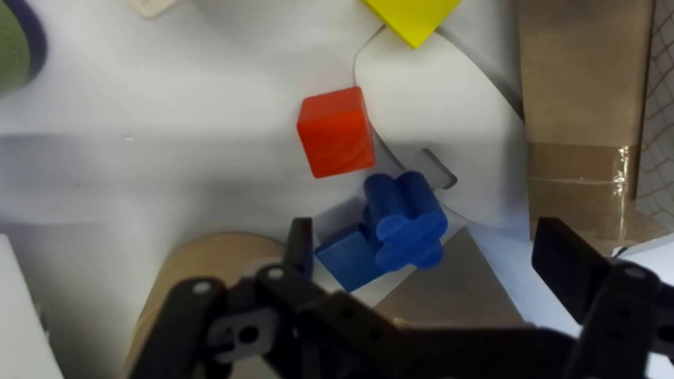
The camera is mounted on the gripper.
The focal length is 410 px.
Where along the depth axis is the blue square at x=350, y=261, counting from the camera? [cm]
22.7 cm
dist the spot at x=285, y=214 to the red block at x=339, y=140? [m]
0.069 m
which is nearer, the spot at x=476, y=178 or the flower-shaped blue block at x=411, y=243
the flower-shaped blue block at x=411, y=243
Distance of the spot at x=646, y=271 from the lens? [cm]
11.5 cm
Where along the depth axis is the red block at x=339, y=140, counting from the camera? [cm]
17.7 cm
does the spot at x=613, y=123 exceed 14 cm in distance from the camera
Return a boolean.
true
